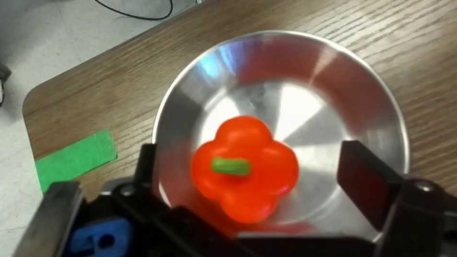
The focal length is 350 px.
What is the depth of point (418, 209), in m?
0.098
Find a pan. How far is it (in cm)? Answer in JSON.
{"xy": [303, 124], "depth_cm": 21.5}
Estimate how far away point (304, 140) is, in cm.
21.2
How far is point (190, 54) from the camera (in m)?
0.245
